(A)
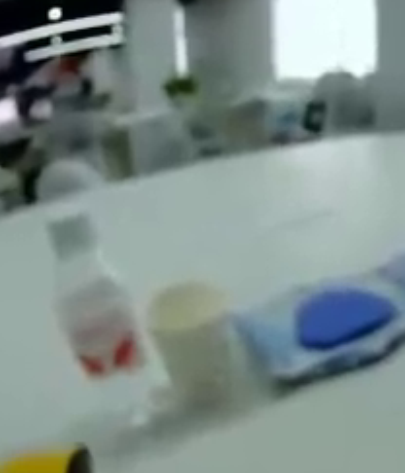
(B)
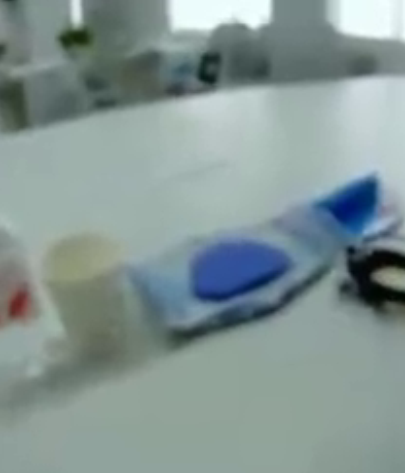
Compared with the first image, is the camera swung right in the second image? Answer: yes
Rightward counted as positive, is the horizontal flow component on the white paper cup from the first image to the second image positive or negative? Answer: negative
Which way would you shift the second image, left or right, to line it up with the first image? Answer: right
